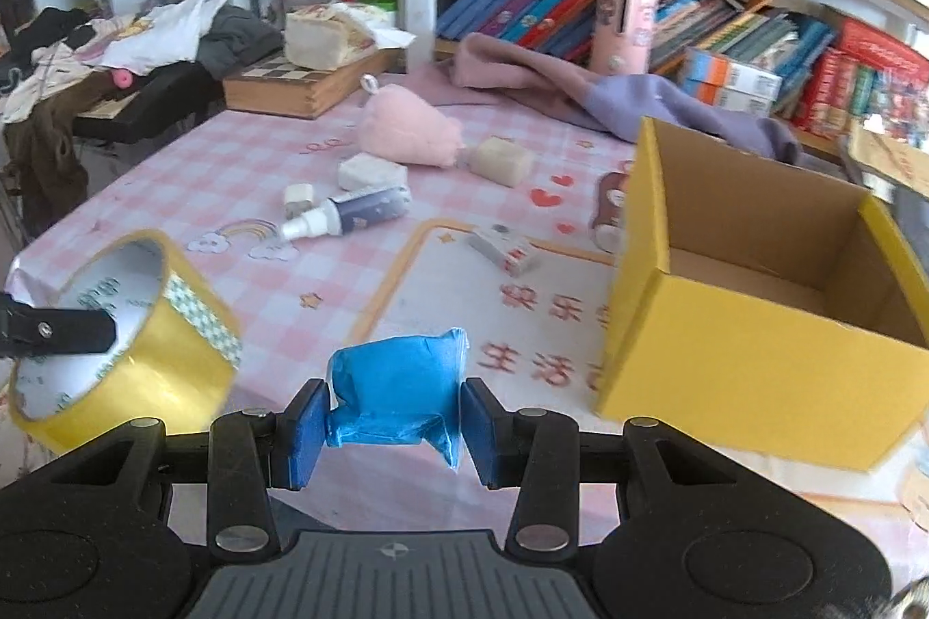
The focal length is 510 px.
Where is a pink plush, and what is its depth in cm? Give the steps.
Position in the image: (402, 129)
Endpoints: (365, 112), (461, 147)
Span in pixels = √((461 − 365)² + (147 − 112)²) = 102 px
True span ≈ 10.4 cm
Depth = focal length × true span ÷ span in pixels = 510 × 10.4 ÷ 102 = 52.0 cm
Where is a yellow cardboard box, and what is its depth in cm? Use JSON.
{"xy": [778, 318], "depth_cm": 20.1}
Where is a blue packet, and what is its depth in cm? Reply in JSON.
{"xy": [395, 388], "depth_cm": 13.6}
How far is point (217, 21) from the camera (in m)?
0.762
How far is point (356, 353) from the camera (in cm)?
14.3
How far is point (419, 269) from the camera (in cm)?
40.5
